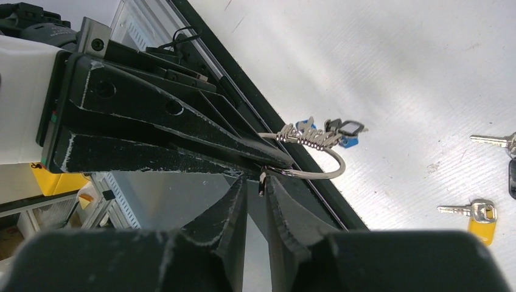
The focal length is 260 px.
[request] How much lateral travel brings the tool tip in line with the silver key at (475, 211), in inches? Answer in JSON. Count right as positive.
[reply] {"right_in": 9.7}
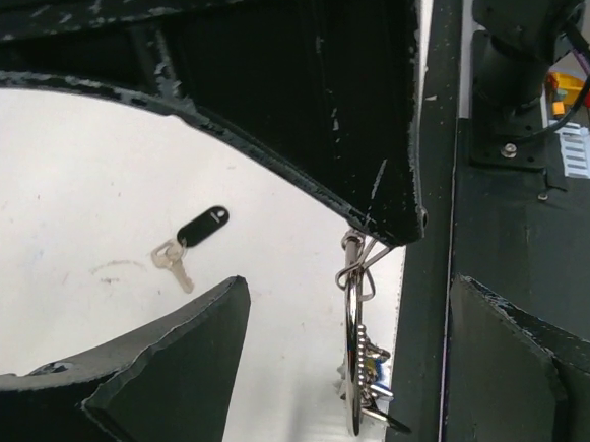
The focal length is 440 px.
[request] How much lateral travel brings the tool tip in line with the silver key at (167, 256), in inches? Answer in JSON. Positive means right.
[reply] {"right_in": -6.1}
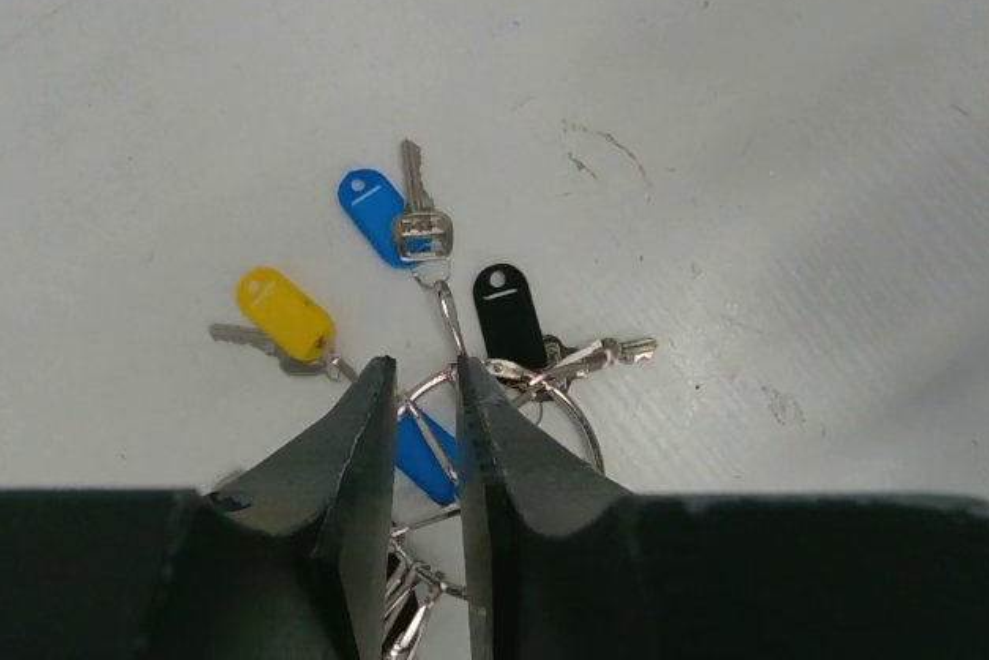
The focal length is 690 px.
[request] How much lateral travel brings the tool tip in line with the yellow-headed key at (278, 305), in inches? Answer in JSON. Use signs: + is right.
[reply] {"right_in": -2.5}
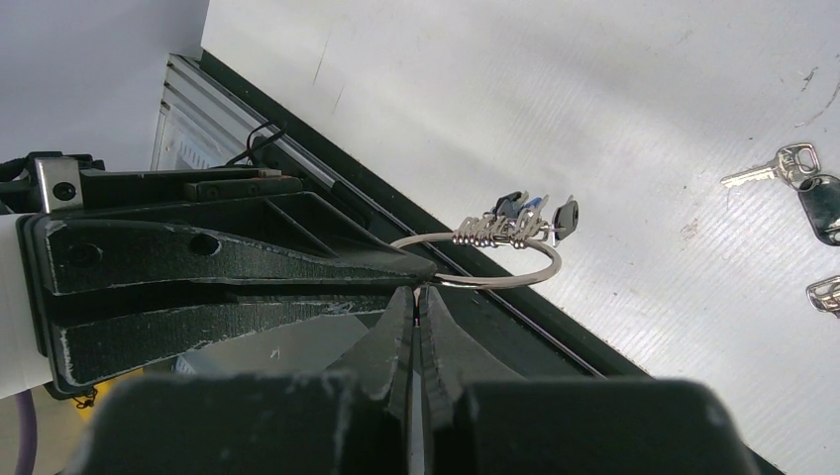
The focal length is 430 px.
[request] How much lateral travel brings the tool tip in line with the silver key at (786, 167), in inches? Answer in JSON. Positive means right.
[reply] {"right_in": 9.7}
